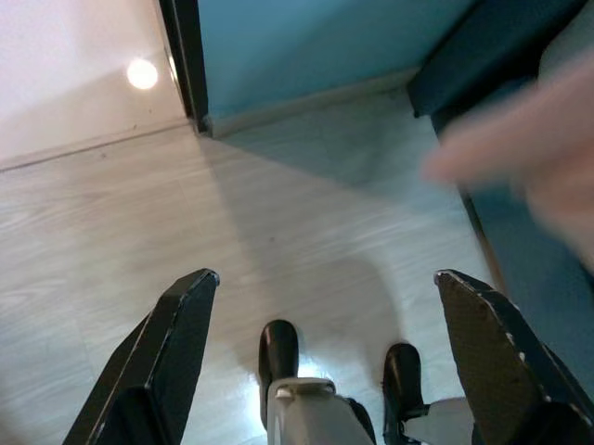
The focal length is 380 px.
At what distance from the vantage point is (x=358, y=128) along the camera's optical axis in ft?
2.478

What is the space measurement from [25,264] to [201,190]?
302 mm

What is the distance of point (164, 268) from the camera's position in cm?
63.1

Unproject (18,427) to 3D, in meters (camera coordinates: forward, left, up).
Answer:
(0.569, 0.425, -0.311)

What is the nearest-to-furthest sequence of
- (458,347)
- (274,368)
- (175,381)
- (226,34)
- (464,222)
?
(175,381)
(458,347)
(226,34)
(274,368)
(464,222)

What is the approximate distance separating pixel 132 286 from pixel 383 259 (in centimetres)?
43.9

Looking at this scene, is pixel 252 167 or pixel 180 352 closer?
pixel 180 352

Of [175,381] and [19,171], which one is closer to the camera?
[175,381]

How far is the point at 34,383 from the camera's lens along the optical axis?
580 mm

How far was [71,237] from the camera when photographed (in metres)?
0.620

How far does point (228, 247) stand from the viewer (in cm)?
65.1

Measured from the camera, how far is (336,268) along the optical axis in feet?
2.229

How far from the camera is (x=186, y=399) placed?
0.273 ft

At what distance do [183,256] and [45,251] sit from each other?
0.220 metres

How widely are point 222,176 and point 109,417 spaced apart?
0.624m

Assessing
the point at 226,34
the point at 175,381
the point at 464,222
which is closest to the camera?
the point at 175,381

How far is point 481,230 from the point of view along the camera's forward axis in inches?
29.74

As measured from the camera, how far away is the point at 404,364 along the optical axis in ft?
2.123

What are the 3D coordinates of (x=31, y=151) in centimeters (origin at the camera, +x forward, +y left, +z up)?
(62.6, 44.8, 11.7)

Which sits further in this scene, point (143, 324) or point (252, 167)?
point (252, 167)

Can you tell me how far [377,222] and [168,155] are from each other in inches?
15.53

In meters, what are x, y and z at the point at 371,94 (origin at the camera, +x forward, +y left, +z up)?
(0.784, -0.148, 0.265)

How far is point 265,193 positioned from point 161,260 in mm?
211
